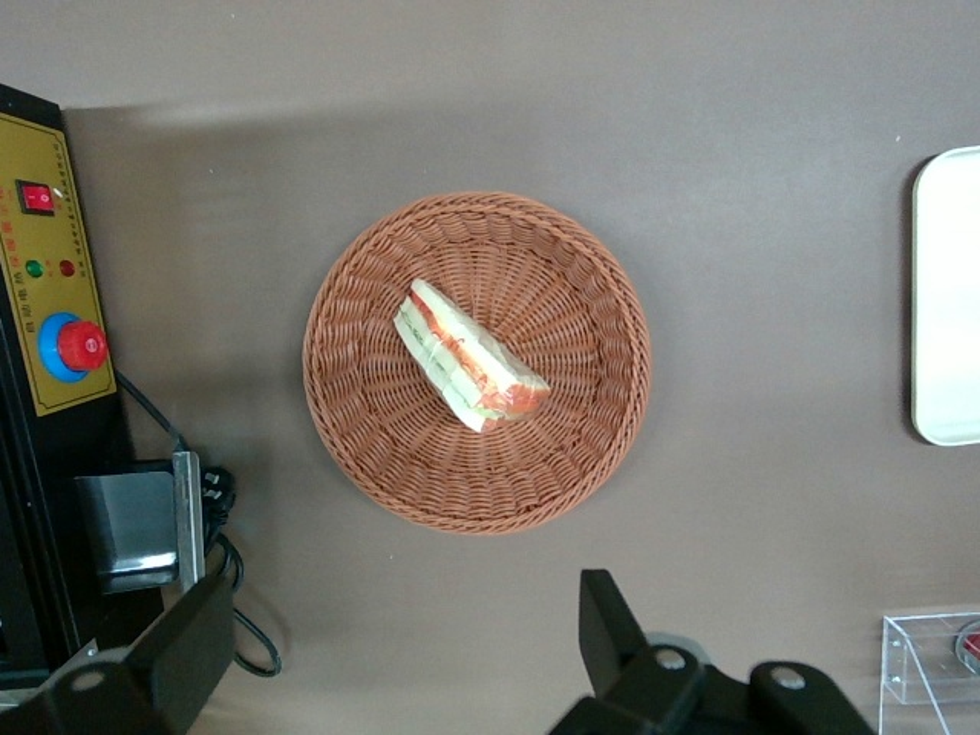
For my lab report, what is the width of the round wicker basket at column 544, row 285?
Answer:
approx. 29.1 cm
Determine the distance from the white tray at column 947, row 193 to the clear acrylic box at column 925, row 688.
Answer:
approx. 48.8 cm
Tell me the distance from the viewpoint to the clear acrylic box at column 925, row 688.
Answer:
approx. 60.5 cm
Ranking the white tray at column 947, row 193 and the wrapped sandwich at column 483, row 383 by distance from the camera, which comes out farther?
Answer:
the white tray
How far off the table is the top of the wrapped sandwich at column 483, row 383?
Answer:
approx. 12.9 cm
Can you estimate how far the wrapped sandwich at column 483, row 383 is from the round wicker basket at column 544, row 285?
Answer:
approx. 13.7 cm
